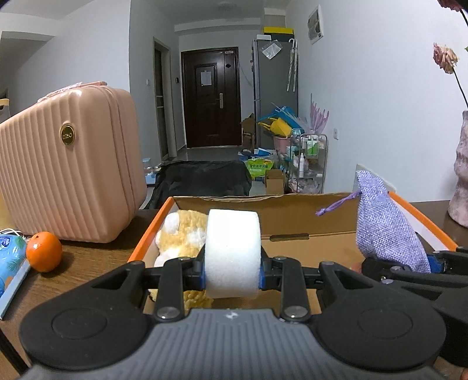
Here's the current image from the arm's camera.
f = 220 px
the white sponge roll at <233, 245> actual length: 0.051 metres.
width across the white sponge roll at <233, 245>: 0.029 metres.
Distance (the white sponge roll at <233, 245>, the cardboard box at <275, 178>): 1.889 metres.
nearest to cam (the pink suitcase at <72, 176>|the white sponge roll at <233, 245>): The white sponge roll.
